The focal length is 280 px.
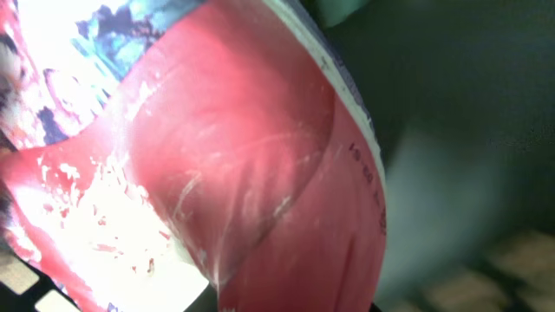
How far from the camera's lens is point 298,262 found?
6.2cm

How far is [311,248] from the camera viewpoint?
63 millimetres

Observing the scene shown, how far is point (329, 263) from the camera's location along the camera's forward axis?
0.064 meters
